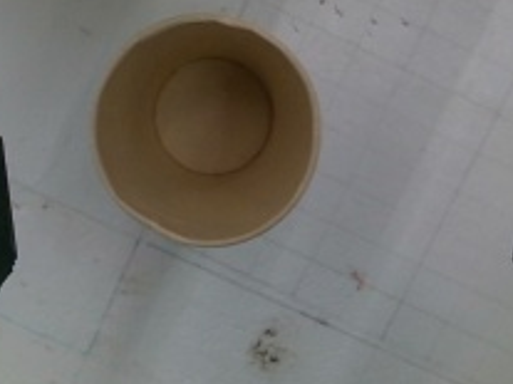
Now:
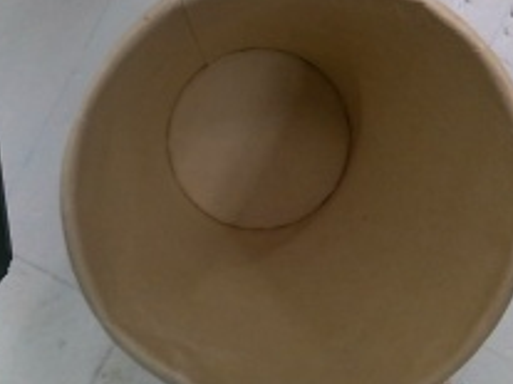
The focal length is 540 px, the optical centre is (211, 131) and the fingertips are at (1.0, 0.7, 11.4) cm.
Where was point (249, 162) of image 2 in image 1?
[208, 132]
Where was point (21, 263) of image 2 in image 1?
[66, 209]
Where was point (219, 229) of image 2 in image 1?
[192, 175]
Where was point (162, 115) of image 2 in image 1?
[148, 105]
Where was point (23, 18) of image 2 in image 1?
[57, 51]
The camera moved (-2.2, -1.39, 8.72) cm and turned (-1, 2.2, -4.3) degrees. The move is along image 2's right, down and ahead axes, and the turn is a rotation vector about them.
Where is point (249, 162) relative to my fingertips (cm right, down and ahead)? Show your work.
Match in image 1: (208, 132)
Lens distortion: small
With the camera's turn undone = (208, 132) rotated by (1, -2.2, 4.3) degrees = (188, 122)
Parallax in x = 188 - 249 = -61 px
Pixels from centre = 188 - 211 = -23 px
Depth = (focal length * move right - pixels from centre * move ahead) / parallax = (540 * (-2.2) - (-23) * 8.72) / (-61) = (-1188 - (-200.56)) / (-61) = -987.44 / (-61) = 16.2 cm
Right of the camera = (x - centre x) * depth / focal length = (249 - 211) * 16.2 / 540 = 1.1 cm
Down from the camera = (y - centre y) * depth / focal length = (162 - 131) * 16.2 / 540 = 0.9 cm
Offset = (right, down, depth) - fingertips = (1.1, 0.9, 16.2) - (1.0, 0.7, 11.4) = (0.1, 0.2, 4.8) cm
Would the fingertips close on that exact spot? no
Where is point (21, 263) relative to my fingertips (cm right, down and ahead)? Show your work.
Match in image 1: (66, 209)
Lens distortion: small
With the camera's turn undone = (66, 209) rotated by (1, -2.2, 4.3) degrees = (39, 188)
Parallax in y = 188 - 263 = -75 px
Pixels from centre = 188 - 131 = 57 px
Depth = (focal length * move down - pixels from centre * move ahead) / parallax = (540 * (-1.39) - 57 * 8.72) / (-75) = (-750.6 - 497.04) / (-75) = -1247.64 / (-75) = 16.6 cm
Right of the camera = (x - centre x) * depth / focal length = (21 - 211) * 16.6 / 540 = -5.8 cm
Down from the camera = (y - centre y) * depth / focal length = (263 - 131) * 16.6 / 540 = 4.1 cm
Offset = (right, down, depth) - fingertips = (-5.8, 4.1, 16.6) - (1.0, 0.7, 11.4) = (-6.8, 3.4, 5.2) cm
Would the fingertips close on that exact spot? no
